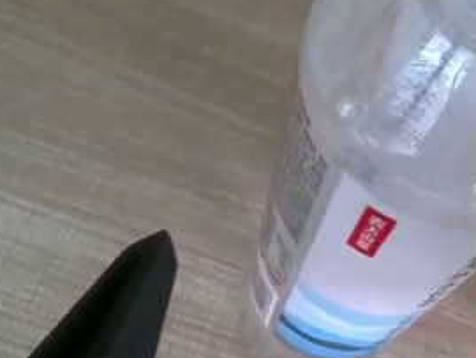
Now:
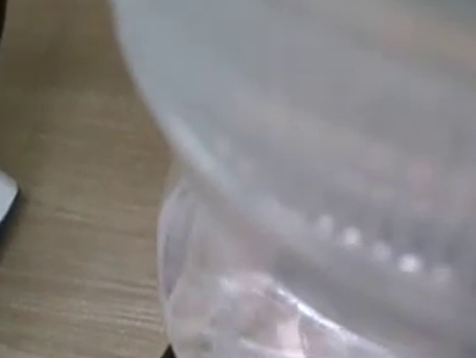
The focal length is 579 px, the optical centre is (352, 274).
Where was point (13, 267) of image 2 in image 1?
out of view
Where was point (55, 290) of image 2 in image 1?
out of view
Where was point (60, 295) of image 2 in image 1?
out of view
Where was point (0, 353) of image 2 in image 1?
out of view
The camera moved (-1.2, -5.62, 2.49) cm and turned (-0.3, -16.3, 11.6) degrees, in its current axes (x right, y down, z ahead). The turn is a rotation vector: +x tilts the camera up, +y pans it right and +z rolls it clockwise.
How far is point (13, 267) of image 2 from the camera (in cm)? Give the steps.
Same point in image 1: out of view, so can't triangulate
Estimated depth ≈ 26.7 cm
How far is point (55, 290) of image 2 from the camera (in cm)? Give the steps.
Same point in image 1: out of view, so can't triangulate
Estimated depth ≈ 26.1 cm
